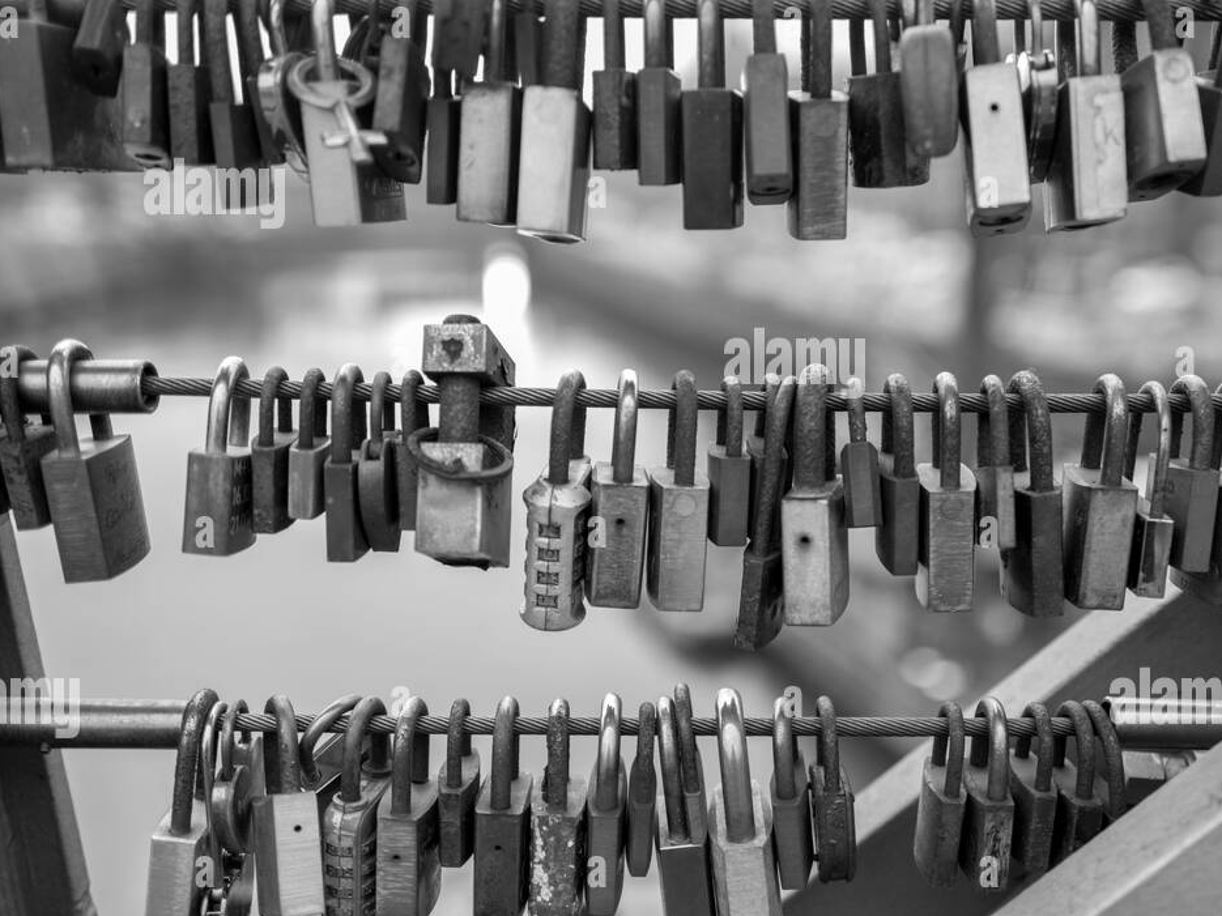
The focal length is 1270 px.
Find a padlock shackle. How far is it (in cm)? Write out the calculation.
Location: (733, 768)
Endpoints: (727, 687), (741, 840)
Apparent span = √((741 − 727)² + (840 − 687)²) = 154 px
Actual span ≈ 4.6 cm
Depth = focal length × actual span ÷ apparent span = 1270 × 4.6 ÷ 154 = 37.9 cm
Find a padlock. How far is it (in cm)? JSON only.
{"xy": [557, 122], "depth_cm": 34.5}
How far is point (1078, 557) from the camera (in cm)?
39.1
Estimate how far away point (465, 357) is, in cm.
36.7
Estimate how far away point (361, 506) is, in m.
0.382
